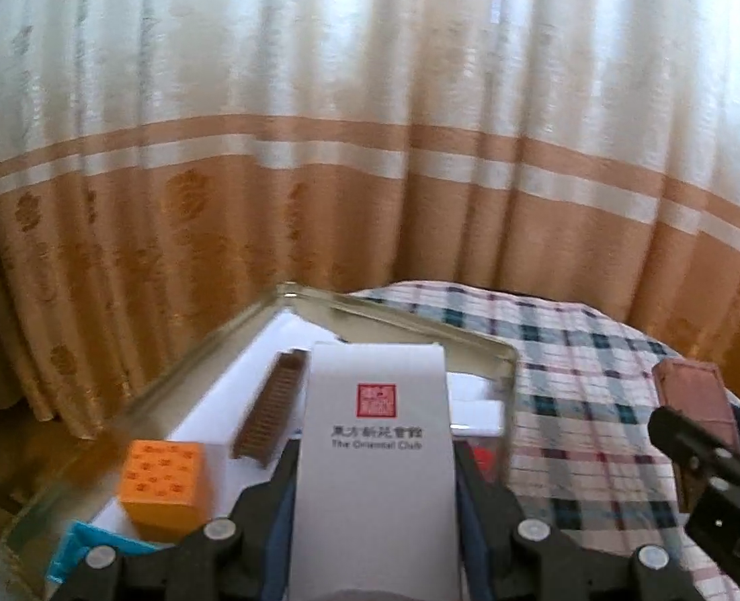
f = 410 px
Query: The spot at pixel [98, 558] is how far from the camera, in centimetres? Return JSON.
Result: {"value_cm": 5.8}
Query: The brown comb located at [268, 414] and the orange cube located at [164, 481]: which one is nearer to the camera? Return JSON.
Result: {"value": "orange cube"}
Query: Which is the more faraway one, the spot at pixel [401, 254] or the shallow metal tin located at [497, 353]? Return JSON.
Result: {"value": "spot at pixel [401, 254]"}
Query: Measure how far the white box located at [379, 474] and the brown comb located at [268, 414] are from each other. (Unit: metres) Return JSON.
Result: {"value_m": 0.160}
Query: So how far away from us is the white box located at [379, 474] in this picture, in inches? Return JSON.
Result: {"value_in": 3.7}
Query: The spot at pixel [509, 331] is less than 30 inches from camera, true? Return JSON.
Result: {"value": true}
